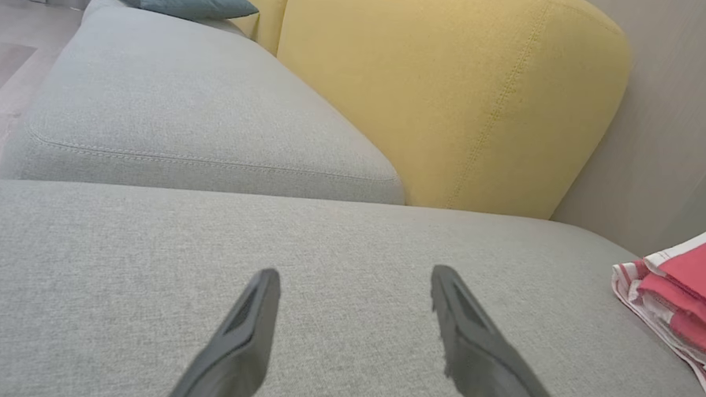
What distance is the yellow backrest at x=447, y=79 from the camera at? 680 mm
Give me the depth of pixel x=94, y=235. 244 mm
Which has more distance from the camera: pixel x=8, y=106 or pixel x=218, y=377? pixel x=8, y=106
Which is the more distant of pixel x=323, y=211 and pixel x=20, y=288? pixel x=323, y=211
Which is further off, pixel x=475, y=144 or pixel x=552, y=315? pixel x=475, y=144
